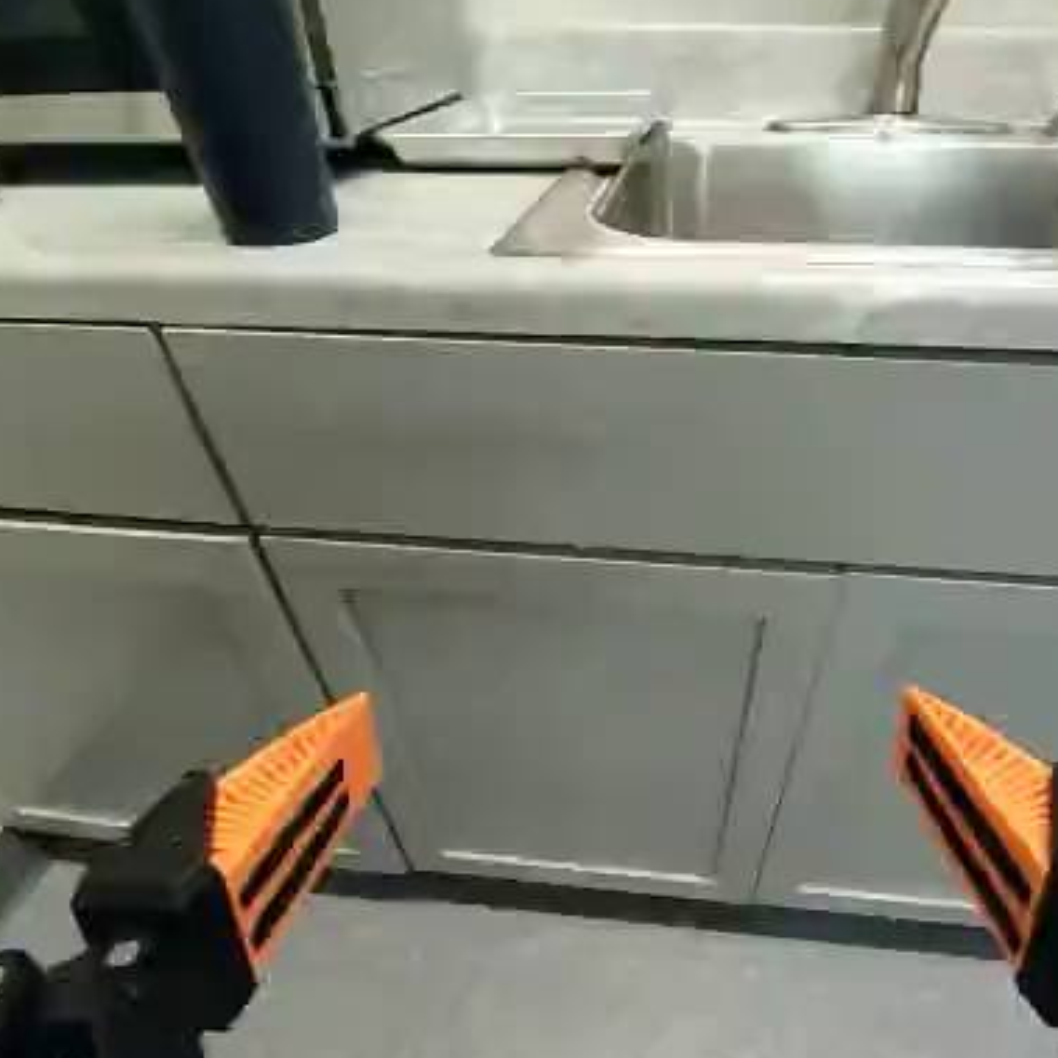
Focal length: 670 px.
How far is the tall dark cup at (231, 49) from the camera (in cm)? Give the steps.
Physical span ≈ 8.2 cm
Endpoints: (157, 76), (299, 25)
Span in the image = √((299 - 157)² + (76 - 25)²) = 151 px
Distance = focal length · physical span / span in the image = 670 · 8.2 / 151 = 36.4 cm
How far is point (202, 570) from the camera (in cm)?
54.3
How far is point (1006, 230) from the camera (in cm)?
73.4
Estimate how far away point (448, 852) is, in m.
0.826
